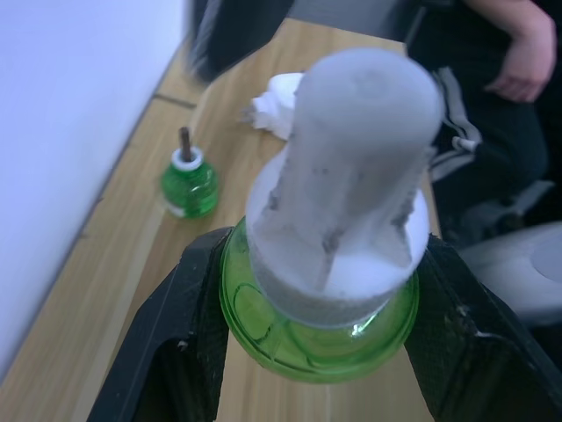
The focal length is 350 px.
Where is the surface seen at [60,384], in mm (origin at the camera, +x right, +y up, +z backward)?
(-135, -107, -208)

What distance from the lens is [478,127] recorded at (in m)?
0.80

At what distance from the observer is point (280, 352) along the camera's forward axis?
6.9 cm

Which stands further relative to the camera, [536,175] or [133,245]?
[536,175]

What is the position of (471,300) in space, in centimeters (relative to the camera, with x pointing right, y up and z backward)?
(3.6, -1.7, -6.3)

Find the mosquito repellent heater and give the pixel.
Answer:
(279, 95)

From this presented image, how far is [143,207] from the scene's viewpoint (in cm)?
28.0

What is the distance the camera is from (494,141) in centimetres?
78.0

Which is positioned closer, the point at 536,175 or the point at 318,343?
the point at 318,343

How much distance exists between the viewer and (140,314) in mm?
63

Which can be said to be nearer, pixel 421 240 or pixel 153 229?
pixel 421 240

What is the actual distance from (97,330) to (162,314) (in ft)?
0.66

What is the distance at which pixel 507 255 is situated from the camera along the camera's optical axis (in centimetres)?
32.5

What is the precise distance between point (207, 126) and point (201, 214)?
0.11 metres

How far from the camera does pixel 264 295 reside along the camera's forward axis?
0.07 meters

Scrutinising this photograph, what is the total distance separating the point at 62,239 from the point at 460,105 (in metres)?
0.88

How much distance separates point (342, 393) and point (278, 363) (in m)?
0.18

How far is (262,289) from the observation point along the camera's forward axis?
0.07 m
